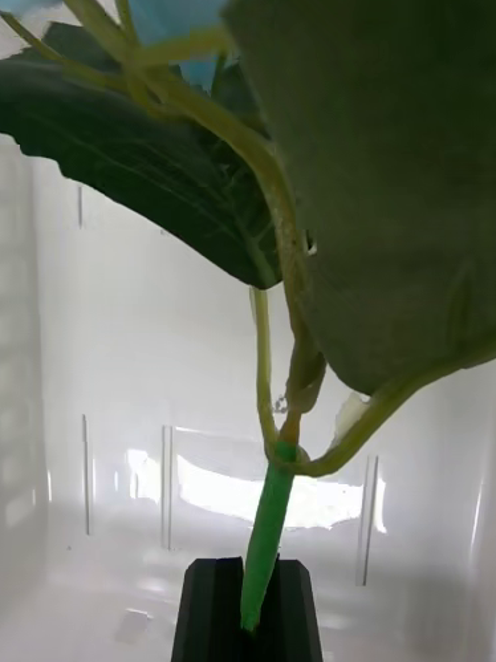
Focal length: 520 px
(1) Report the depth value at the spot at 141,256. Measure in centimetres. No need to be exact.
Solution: About 26 cm
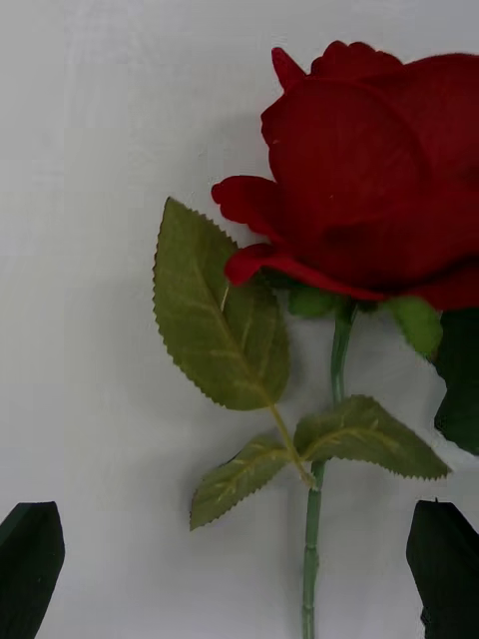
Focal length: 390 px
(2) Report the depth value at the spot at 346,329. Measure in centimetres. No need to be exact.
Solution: About 15 cm
